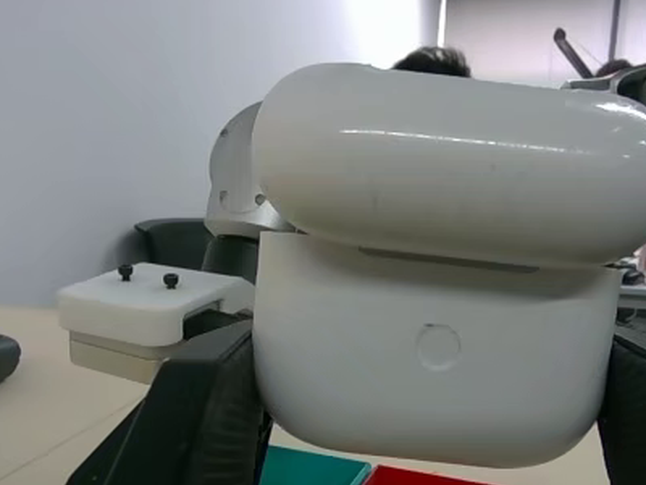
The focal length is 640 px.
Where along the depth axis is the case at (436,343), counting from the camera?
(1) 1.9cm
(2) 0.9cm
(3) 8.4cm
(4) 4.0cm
3
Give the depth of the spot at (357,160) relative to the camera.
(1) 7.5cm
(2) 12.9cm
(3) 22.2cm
1
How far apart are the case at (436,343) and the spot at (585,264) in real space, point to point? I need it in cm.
2.2cm
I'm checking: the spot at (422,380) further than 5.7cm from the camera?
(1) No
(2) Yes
2
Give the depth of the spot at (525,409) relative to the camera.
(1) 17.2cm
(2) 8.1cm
2
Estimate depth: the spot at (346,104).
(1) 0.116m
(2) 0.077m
2
